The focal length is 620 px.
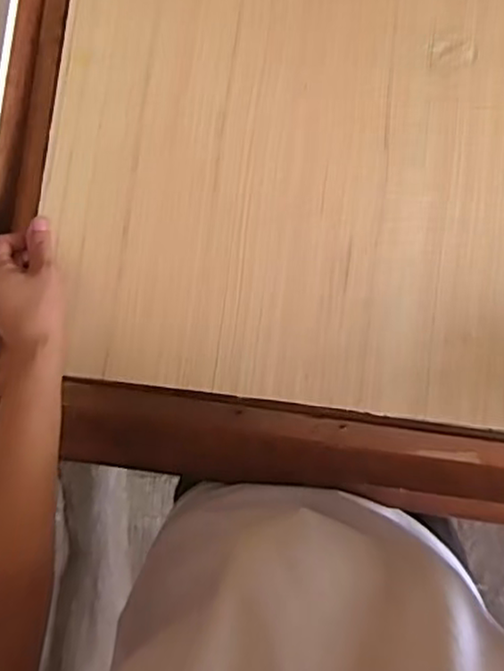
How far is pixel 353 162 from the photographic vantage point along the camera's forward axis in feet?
1.874

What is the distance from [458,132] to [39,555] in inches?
19.24

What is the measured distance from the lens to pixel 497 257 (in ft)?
1.882

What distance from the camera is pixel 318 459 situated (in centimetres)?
65.0

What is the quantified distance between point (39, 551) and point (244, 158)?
358 millimetres

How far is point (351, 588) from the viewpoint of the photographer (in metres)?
0.438

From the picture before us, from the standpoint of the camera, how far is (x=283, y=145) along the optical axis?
578 millimetres

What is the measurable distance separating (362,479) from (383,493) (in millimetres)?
22

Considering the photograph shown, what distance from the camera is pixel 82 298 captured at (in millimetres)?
617

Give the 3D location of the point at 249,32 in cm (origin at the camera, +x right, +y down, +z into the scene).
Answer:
(-0.3, -29.9, 56.2)

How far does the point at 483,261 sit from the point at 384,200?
0.107m

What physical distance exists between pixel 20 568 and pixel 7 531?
0.084ft

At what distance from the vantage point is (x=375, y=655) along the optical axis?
14.76 inches

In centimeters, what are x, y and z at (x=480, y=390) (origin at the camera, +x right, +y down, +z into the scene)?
(21.2, 4.3, 59.4)

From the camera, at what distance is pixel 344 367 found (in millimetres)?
601

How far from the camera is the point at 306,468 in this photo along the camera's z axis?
0.651m

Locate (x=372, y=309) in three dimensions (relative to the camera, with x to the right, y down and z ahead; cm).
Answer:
(11.5, -3.1, 59.3)
